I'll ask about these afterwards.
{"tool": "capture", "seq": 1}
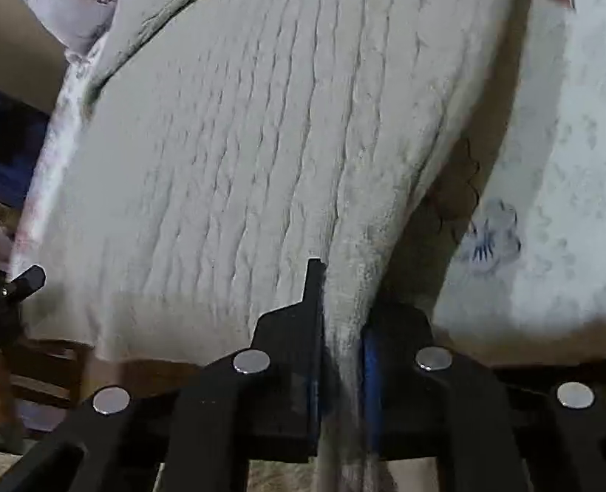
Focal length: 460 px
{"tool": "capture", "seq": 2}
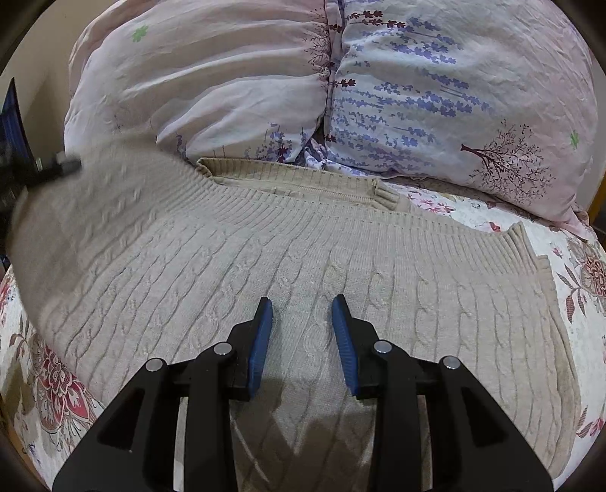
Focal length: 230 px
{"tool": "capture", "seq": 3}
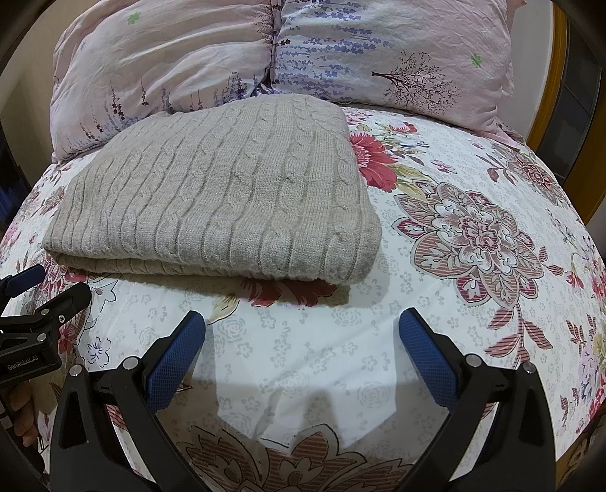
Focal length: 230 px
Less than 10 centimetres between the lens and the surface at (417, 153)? No.
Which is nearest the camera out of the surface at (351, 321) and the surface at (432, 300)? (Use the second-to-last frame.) The surface at (351, 321), by the look of it.
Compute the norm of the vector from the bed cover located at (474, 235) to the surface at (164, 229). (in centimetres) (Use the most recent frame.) The distance is about 20.7 centimetres.
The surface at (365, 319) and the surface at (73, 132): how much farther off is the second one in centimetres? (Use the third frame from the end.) Depth difference is 42.7 centimetres.
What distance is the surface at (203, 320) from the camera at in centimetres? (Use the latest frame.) About 10.5 centimetres from the camera.
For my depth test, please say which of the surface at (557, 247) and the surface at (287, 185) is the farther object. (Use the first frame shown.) The surface at (287, 185) sits farther back.
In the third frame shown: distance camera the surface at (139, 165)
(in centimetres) Estimated at 12.0 centimetres.
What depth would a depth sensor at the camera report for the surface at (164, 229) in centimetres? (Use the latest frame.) 9.9 centimetres or so.
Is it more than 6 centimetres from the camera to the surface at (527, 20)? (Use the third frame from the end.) Yes.
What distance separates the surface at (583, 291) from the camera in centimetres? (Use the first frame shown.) Around 9.1 centimetres.
